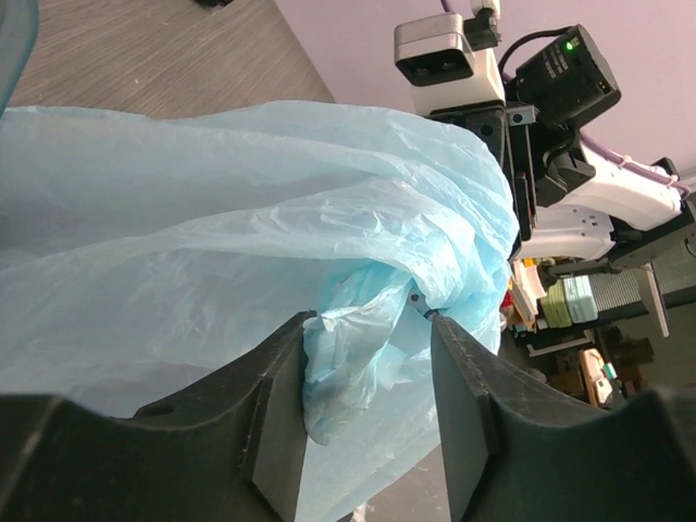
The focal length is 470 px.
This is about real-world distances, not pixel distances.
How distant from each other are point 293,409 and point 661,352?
555.0 centimetres

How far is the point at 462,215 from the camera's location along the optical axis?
181 millimetres

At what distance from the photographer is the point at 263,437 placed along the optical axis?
0.079 meters

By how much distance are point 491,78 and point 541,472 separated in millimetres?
281

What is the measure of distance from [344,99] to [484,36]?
0.551 meters

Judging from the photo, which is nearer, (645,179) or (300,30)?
(645,179)

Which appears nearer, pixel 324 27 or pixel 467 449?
pixel 467 449

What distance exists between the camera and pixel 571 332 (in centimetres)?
505.6

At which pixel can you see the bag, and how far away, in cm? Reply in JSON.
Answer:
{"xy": [355, 348], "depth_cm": 13.8}

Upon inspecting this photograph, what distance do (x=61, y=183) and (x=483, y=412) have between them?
0.714 ft

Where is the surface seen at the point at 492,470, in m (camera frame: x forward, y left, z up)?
(0.066, -0.021, -0.030)

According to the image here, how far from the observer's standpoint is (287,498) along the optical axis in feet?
0.322

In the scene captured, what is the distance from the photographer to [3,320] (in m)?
0.191

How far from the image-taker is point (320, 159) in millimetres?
193

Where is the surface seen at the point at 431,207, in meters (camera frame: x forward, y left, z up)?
(0.166, -0.030, 0.019)

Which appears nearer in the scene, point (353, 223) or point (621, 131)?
point (353, 223)

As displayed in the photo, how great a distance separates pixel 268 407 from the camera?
85mm

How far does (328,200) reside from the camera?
16.5 cm
